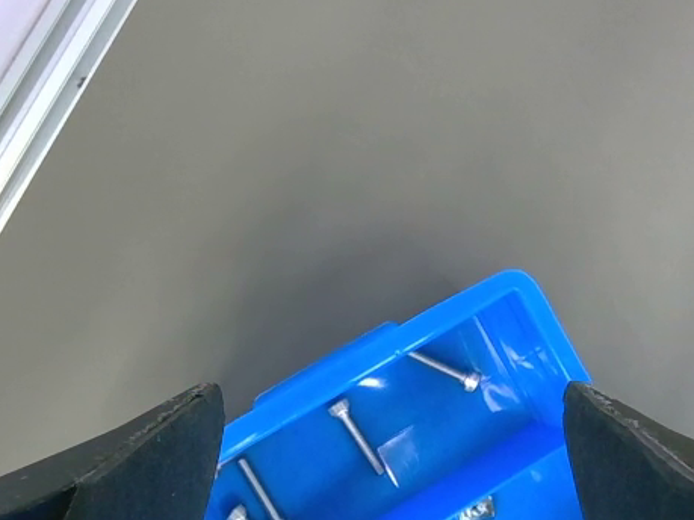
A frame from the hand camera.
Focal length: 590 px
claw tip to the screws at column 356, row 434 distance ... 18 centimetres
